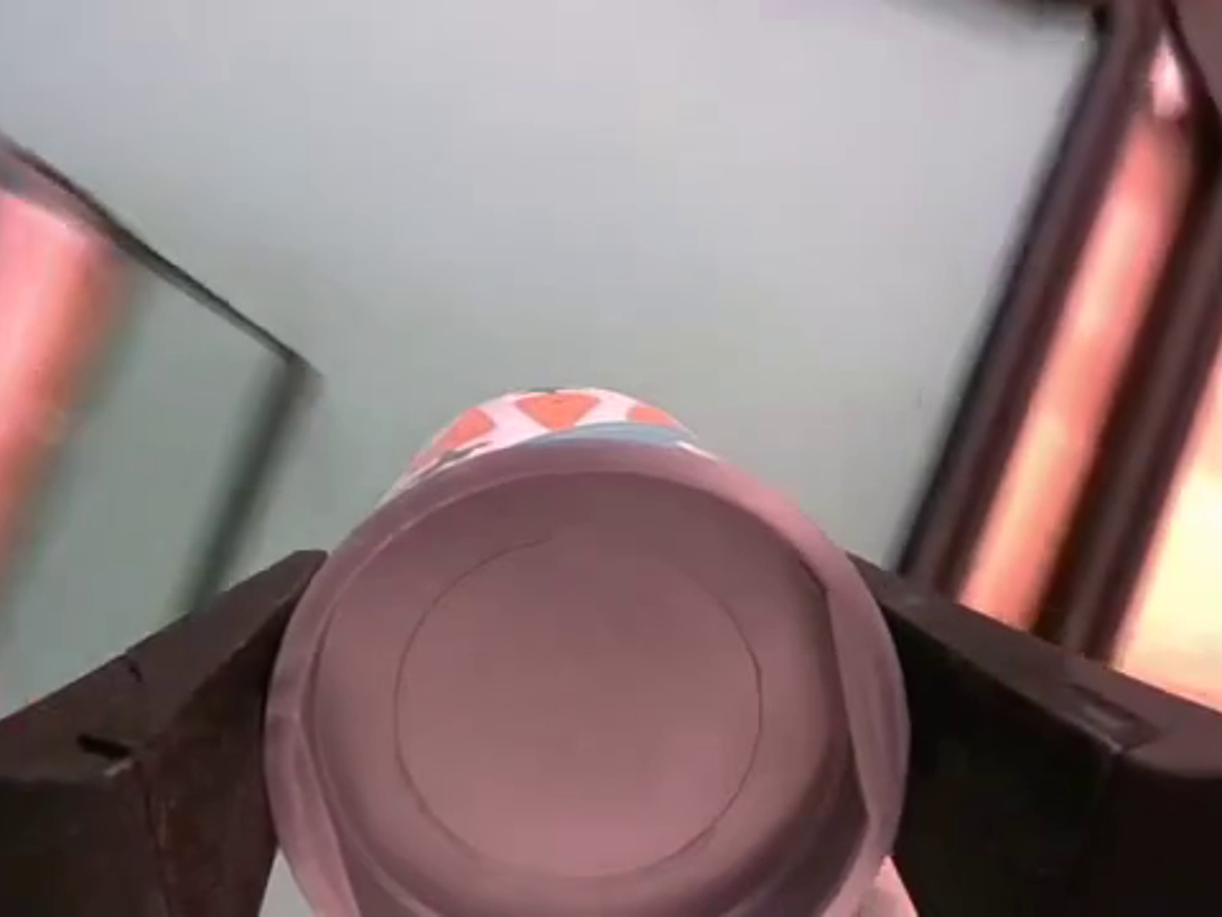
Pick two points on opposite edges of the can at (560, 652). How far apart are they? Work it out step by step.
True span ≈ 6.1 cm
Edge pixels: (281, 652), (892, 652)
Span in pixels = 892 - 281 = 611 px
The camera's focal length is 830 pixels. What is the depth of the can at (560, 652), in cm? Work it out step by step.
Distance from the camera = focal length · true span / span in pixels = 830 · 6.1 / 611 = 8.3 cm
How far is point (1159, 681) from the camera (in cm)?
27.6
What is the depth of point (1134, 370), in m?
0.28
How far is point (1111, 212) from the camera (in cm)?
28.7
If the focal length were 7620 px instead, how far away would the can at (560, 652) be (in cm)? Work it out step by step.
Distance from the camera = focal length · true span / span in pixels = 7620 · 6.1 / 611 = 76.1 cm
